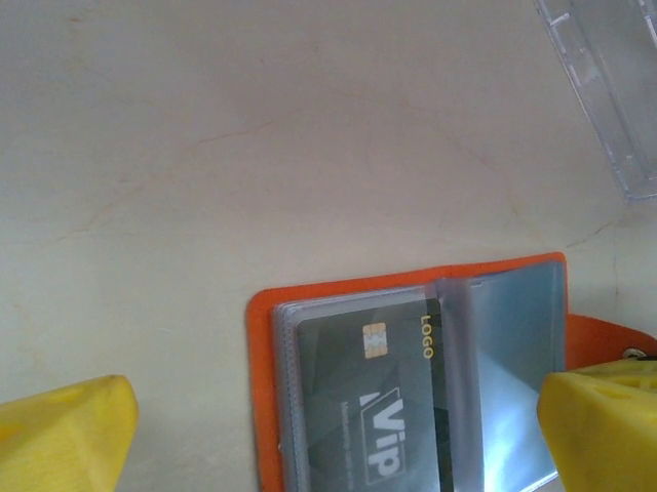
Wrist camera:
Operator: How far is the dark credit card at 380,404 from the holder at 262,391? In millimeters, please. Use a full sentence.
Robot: The vector from the dark credit card at 380,404 to the holder at 262,391 has a length of 40 mm.
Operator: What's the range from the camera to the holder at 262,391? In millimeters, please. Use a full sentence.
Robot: The camera is separated from the holder at 262,391 by 129 mm.
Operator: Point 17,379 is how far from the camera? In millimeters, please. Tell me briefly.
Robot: The z-distance from the camera to point 17,379 is 104 mm.
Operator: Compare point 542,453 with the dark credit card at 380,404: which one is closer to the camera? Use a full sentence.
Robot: From the camera's viewpoint, the closer of point 542,453 and the dark credit card at 380,404 is the dark credit card at 380,404.
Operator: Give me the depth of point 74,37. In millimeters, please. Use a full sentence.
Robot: From the viewpoint of this photo, point 74,37 is 109 mm away.
